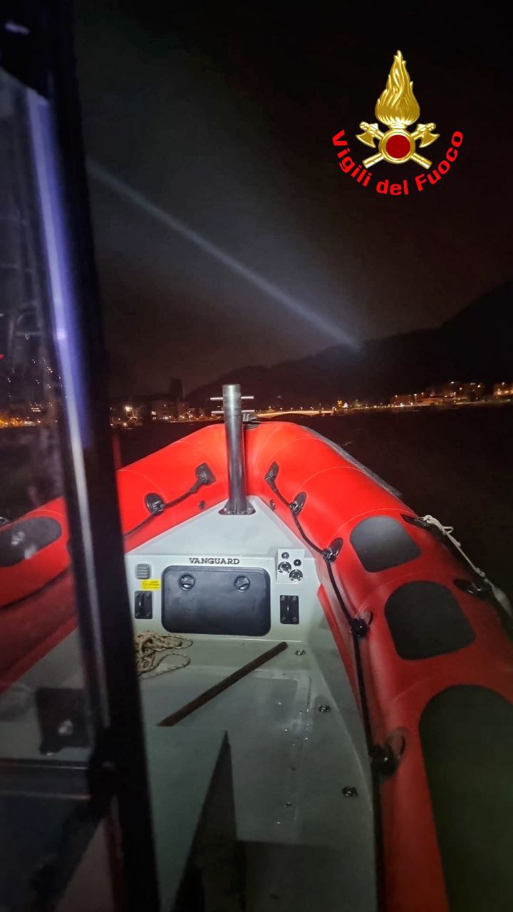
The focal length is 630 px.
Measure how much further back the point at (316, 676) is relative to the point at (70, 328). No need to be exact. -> approximately 191cm
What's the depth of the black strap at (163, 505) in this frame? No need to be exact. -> approximately 312cm
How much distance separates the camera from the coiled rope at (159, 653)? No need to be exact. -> approximately 304cm
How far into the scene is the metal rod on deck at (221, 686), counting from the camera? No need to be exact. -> approximately 281cm
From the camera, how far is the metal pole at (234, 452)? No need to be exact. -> approximately 316cm
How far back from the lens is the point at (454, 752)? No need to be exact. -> approximately 171cm
